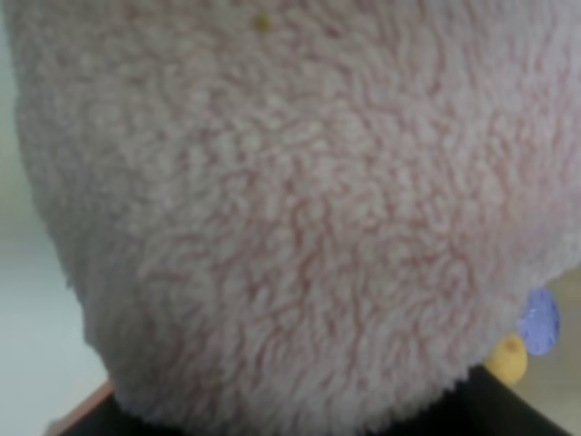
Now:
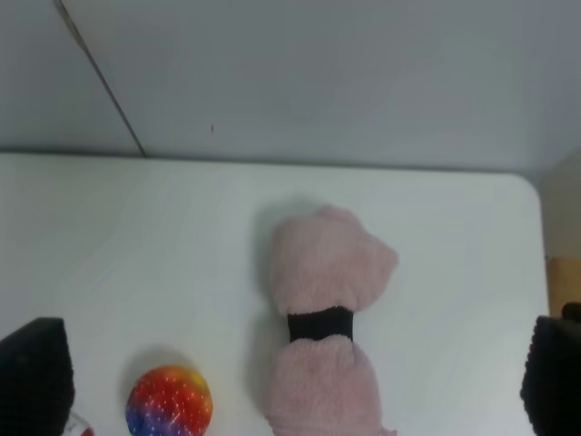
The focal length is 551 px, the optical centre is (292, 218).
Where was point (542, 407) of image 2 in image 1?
on the gripper
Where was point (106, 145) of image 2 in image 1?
out of view
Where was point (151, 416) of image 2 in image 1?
out of view
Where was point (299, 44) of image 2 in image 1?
out of view
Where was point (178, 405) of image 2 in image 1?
out of view
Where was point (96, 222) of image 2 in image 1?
out of view
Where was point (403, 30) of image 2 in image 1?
out of view
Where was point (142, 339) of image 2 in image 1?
out of view
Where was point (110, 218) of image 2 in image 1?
out of view
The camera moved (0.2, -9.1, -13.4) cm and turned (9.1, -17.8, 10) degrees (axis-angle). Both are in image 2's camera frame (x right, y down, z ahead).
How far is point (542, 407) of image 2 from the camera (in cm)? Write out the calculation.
Match in image 1: it moves with the camera, so can't triangulate
Estimated depth ~ 11.5 cm
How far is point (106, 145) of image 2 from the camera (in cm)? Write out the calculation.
Match in image 1: out of view, so can't triangulate
Estimated depth ~ 50.4 cm
